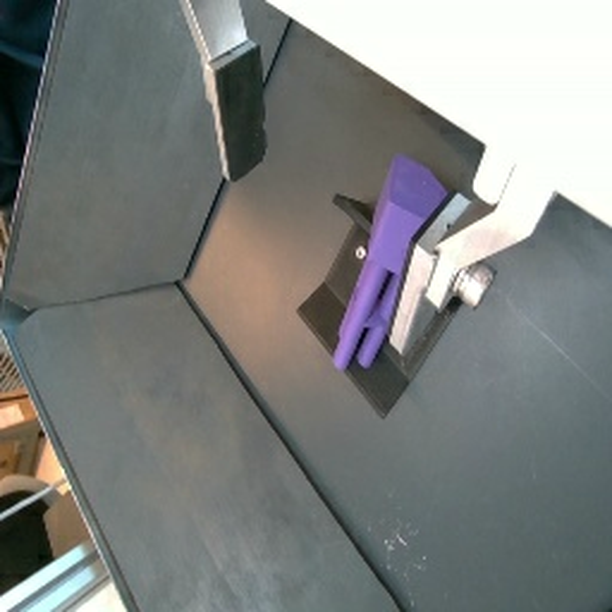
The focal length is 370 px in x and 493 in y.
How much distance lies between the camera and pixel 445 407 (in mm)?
358

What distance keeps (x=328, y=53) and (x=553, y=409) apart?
13.17 inches

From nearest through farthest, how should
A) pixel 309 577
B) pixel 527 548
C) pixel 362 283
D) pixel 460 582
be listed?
pixel 362 283 < pixel 527 548 < pixel 460 582 < pixel 309 577

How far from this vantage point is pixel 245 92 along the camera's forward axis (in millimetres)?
141

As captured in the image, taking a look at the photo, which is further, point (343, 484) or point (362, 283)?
point (343, 484)

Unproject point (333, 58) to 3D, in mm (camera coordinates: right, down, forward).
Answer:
(36, -196, 392)

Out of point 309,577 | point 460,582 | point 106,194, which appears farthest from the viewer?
point 106,194

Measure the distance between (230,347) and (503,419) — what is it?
0.317 m

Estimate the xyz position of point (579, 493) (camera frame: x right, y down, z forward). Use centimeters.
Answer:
(23.4, 11.7, 30.8)

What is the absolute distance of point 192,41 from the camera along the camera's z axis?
406 millimetres

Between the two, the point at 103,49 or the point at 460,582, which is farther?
the point at 103,49

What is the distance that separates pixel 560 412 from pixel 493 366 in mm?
57

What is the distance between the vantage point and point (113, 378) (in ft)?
1.563

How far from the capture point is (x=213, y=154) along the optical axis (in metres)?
0.456

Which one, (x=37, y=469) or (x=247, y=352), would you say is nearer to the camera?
(x=247, y=352)

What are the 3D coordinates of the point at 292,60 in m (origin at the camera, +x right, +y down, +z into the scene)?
(-0.007, -0.206, 0.415)

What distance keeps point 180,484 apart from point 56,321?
0.253 m

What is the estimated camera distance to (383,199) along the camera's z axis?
270 millimetres

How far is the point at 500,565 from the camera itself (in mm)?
342

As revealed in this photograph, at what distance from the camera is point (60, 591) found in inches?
16.03

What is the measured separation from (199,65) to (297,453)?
0.354 m

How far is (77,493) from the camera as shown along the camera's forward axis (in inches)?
16.90

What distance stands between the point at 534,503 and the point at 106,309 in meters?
0.526
